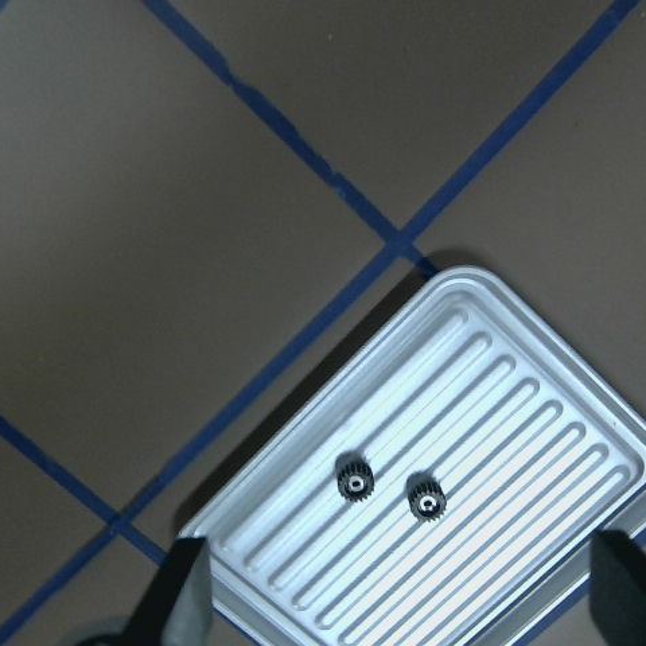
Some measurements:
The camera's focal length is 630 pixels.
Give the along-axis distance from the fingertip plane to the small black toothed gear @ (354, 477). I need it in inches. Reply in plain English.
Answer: The forward offset of the small black toothed gear @ (354, 477) from the gripper's fingertips along the gripper's pointing direction is 7.7 in.
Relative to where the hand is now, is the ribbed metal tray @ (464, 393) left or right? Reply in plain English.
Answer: The ribbed metal tray is positioned to the gripper's right.
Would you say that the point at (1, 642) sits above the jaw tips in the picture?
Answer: No.
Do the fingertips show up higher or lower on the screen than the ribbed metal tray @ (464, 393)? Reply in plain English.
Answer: The fingertips are lower in the shot.
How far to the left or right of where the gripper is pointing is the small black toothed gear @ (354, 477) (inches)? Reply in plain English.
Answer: The lateral move that lines the hand up with the small black toothed gear @ (354, 477) is 0.4 in left.
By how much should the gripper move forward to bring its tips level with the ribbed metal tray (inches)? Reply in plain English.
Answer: The approach depth from the fingertips to the ribbed metal tray is about 8.0 in.
